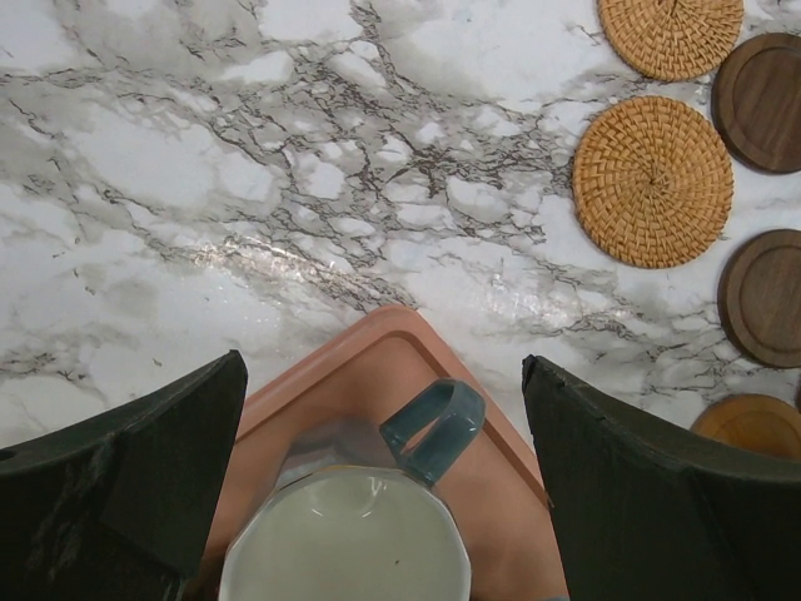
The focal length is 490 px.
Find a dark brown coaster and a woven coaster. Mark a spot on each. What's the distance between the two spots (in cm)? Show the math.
Dark brown coaster: at (757, 82), depth ≈ 31.1 cm
Woven coaster: at (652, 168), depth ≈ 30.3 cm
Difference in the image plane ≈ 9.2 cm
Depth difference = 31.1 - 30.3 = 0.8 cm
Total distance = √(difference in the image plane² + depth difference²) = √(9.2² + 0.8²) = 9.2 cm
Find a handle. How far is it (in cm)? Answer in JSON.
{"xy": [466, 407], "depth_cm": 17.9}
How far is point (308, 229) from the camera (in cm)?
28.4
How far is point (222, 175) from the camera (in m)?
0.279
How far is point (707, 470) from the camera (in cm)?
6.5
